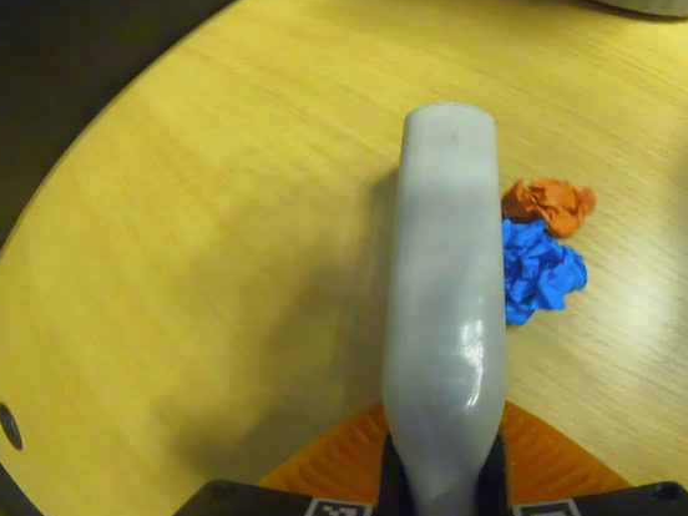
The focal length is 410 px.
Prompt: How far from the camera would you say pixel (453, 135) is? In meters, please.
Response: Maybe 0.129 m.

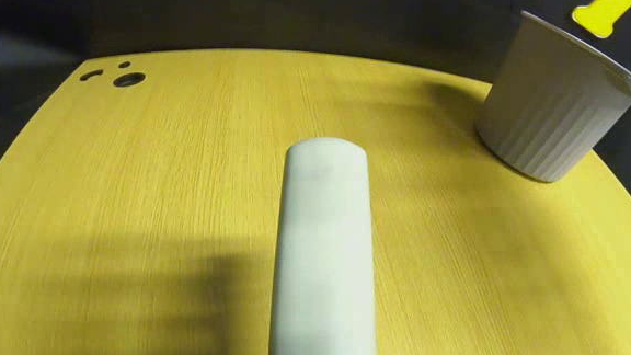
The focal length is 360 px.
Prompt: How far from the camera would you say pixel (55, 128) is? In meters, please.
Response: Maybe 0.404 m.

